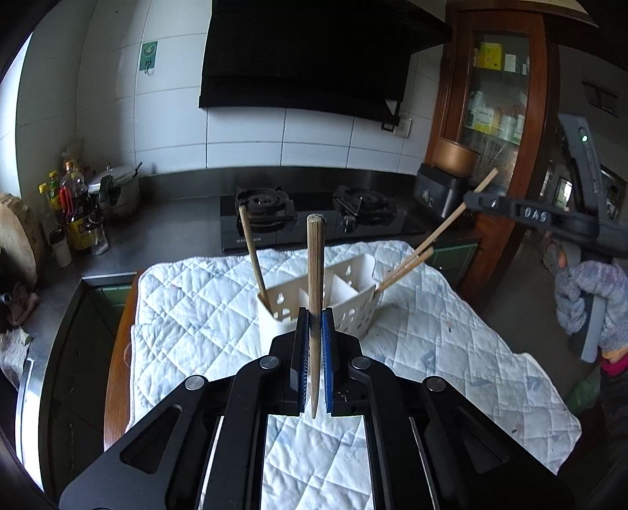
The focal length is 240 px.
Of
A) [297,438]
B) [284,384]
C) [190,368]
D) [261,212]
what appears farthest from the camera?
[261,212]

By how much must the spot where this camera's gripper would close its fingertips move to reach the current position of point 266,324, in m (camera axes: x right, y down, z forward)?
(-0.057, 0.046, 0.136)

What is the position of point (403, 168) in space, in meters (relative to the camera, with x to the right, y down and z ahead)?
(0.502, -0.491, 1.278)

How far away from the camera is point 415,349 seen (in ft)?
1.307

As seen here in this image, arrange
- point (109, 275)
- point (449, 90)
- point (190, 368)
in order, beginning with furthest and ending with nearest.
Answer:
point (449, 90), point (109, 275), point (190, 368)

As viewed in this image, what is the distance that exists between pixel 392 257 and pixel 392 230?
250mm

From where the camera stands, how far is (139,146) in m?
0.740

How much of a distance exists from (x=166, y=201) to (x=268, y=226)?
1.710ft

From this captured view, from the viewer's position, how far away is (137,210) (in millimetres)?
759

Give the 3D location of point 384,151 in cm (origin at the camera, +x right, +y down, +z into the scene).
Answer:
(36.0, -54.6, 117.5)

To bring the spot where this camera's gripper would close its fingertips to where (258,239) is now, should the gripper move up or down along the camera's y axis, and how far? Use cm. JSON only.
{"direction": "up", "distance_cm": 7.9}

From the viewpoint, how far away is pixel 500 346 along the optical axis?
0.401 meters

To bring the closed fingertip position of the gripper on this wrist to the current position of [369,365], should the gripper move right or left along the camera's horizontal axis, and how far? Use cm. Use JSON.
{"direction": "right", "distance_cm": 1.9}

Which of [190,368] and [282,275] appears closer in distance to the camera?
[190,368]

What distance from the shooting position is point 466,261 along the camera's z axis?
1029 millimetres

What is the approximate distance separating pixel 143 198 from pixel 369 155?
111.1cm

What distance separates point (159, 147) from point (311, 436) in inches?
42.83

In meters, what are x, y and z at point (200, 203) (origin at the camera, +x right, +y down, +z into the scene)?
(-0.475, -0.206, 0.893)

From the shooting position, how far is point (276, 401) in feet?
0.219

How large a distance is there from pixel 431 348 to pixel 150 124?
3.915ft

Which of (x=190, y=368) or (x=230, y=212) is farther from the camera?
(x=230, y=212)

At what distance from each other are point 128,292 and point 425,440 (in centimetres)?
72.5

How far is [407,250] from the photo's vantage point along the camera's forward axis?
2.315 ft

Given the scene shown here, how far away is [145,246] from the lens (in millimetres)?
598

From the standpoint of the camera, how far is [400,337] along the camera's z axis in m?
0.425

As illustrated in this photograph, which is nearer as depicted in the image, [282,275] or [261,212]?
[282,275]

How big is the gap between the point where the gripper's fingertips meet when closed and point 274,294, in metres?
0.175
